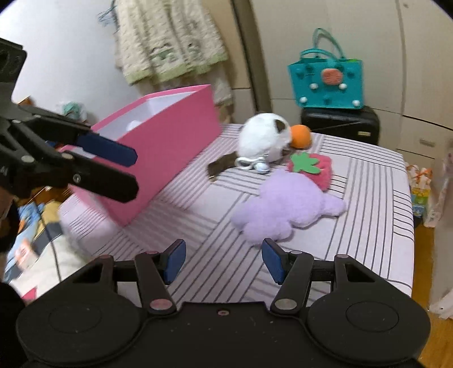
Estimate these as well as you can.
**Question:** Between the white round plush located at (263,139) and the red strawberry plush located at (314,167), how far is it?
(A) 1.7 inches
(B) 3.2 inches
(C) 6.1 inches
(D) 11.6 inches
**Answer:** B

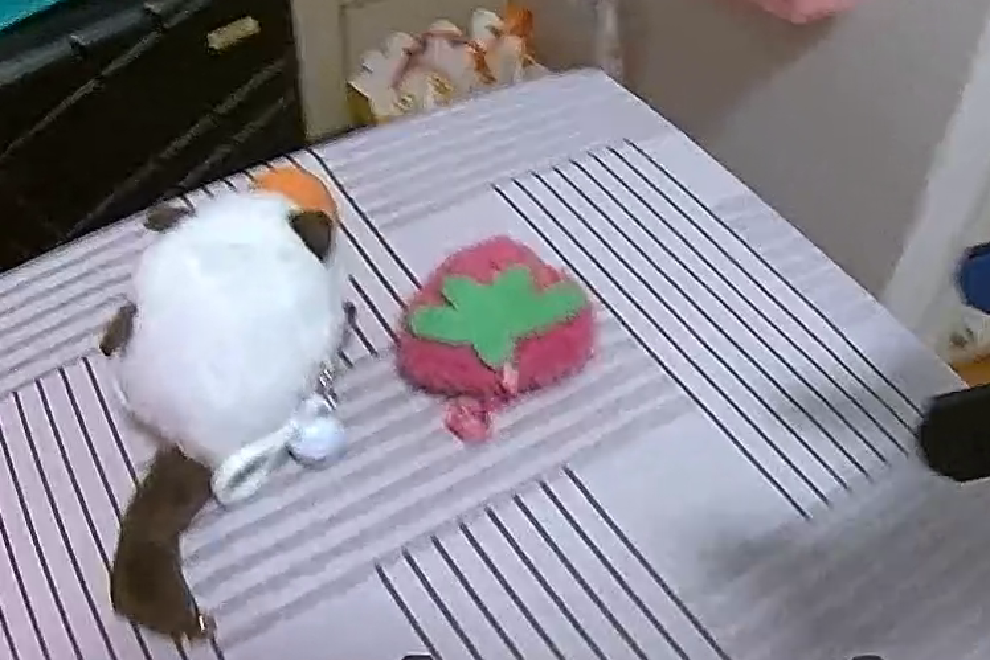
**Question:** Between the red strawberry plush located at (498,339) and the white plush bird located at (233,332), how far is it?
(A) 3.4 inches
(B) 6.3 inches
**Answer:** A

